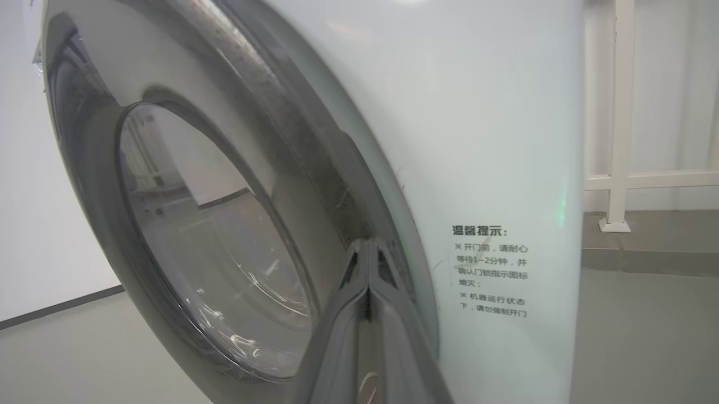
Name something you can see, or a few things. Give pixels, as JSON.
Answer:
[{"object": "small printed label", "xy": [491, 269]}]

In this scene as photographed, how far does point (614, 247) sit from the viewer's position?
78.4cm

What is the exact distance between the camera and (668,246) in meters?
0.728

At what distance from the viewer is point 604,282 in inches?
29.97

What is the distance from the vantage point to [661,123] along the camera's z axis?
0.660 metres

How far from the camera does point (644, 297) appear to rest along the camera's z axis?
2.240 feet

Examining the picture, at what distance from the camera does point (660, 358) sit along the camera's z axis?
21.01 inches
